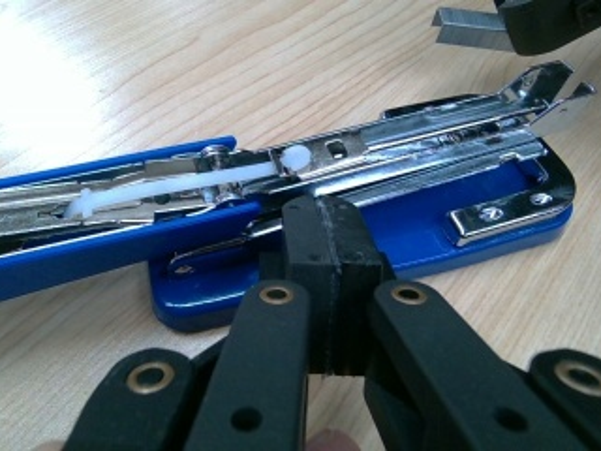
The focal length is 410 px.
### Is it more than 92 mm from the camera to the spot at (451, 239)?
yes

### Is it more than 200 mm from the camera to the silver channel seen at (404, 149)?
no

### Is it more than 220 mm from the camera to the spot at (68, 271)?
no

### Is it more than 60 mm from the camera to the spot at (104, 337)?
yes

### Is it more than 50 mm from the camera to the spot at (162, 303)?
yes

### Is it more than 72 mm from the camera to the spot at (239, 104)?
yes

